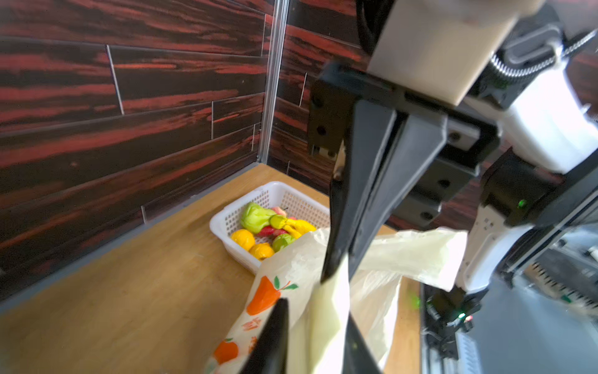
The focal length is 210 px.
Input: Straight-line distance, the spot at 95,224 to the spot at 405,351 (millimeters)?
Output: The vector from the spot at 95,224 to the spot at 405,351 has a length of 721 mm.
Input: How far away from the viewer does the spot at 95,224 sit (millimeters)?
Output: The spot at 95,224 sits 452 mm from the camera.
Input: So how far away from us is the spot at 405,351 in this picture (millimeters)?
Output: In camera coordinates, the spot at 405,351 has a depth of 458 mm.
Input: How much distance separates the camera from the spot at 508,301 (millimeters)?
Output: Along the camera's viewing axis, the spot at 508,301 is 635 mm out.
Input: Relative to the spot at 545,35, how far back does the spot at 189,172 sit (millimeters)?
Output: The camera's distance to the spot at 189,172 is greater than its distance to the spot at 545,35 by 468 mm.
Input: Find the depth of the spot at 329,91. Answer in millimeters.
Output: Measured from the camera, the spot at 329,91 is 112 mm away.
